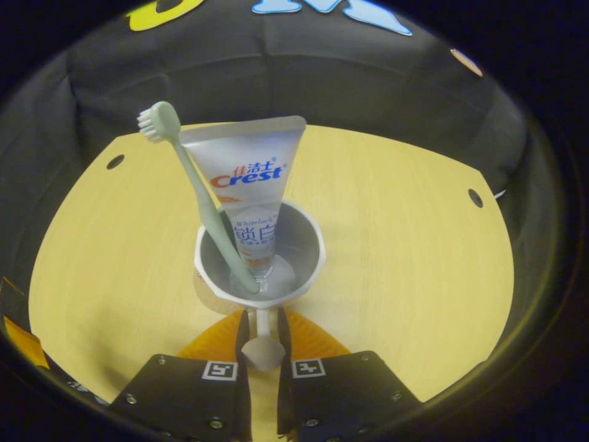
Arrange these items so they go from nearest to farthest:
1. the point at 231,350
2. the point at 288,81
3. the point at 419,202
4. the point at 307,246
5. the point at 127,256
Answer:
the point at 231,350 < the point at 307,246 < the point at 127,256 < the point at 419,202 < the point at 288,81

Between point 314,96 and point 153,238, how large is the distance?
437 mm

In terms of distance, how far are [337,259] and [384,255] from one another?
0.061 m

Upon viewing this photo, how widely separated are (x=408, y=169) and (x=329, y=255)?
23.6cm

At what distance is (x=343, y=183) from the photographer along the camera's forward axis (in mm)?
264

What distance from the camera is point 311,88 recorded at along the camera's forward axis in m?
0.335

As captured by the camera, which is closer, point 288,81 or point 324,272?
point 324,272

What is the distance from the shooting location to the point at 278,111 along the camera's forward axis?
399 millimetres

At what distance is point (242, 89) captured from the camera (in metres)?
0.345

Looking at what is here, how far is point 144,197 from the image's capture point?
233 millimetres

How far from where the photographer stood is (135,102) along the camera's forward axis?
1.073 ft

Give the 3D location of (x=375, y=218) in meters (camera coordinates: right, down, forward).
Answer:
(0.105, -0.004, 0.239)

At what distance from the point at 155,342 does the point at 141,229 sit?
0.556 ft

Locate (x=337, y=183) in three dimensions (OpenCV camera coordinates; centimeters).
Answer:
(6.1, -5.8, 26.3)

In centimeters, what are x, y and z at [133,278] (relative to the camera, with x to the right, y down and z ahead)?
(-19.3, 8.0, 17.1)

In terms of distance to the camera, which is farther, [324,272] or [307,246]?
[324,272]

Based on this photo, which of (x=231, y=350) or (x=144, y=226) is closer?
(x=231, y=350)

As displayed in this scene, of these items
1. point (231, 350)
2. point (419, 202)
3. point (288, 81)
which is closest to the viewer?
point (231, 350)

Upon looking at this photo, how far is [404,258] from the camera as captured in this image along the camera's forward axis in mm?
213

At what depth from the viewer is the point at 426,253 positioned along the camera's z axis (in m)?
0.218

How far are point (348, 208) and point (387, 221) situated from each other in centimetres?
5.6

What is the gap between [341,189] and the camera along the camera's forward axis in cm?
25.8

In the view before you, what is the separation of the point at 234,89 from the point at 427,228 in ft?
1.610
